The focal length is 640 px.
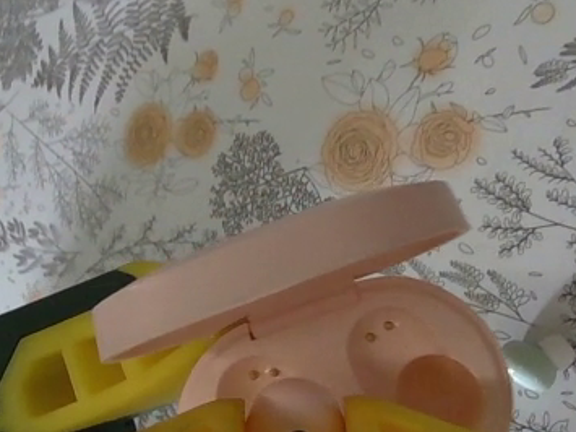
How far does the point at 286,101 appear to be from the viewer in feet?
1.070

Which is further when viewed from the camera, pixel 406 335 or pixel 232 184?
pixel 232 184

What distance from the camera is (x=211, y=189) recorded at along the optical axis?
348mm

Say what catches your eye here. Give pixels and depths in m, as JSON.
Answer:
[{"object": "greenish-white bud", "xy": [541, 361], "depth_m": 0.231}]

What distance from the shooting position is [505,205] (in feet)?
0.839

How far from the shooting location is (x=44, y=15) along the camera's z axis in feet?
1.531

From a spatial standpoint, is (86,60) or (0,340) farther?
(86,60)

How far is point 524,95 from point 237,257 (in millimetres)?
210

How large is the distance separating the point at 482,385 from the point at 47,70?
1.394 ft

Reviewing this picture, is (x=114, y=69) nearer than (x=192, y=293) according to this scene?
No

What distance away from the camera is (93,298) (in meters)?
0.125

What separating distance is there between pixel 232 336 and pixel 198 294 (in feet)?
0.109

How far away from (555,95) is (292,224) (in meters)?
0.205

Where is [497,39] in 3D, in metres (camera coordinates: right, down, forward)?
(0.089, -0.075, 0.266)

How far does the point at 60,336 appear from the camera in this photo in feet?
0.405

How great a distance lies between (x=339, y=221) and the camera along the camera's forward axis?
82 millimetres

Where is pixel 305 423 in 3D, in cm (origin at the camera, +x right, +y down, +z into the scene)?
(0.2, 2.8, 8.8)

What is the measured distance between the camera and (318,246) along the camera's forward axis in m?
0.081
